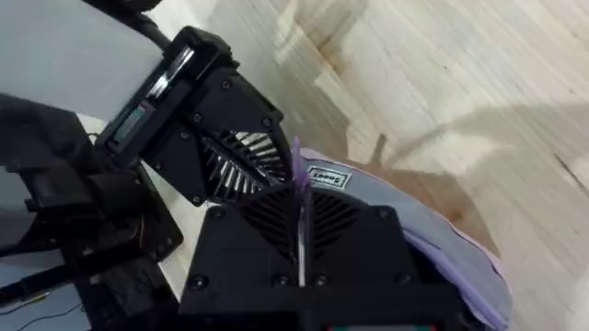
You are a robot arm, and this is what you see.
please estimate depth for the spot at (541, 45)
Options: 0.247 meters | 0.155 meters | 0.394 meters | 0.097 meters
0.247 meters
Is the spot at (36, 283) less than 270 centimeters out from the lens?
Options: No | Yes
Yes
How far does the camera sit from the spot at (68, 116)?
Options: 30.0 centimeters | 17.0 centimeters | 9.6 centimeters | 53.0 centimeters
53.0 centimeters
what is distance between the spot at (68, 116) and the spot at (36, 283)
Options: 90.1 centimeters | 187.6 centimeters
90.1 centimeters
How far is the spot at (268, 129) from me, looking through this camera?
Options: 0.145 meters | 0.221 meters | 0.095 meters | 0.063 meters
0.221 meters
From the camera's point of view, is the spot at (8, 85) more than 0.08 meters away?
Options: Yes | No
Yes
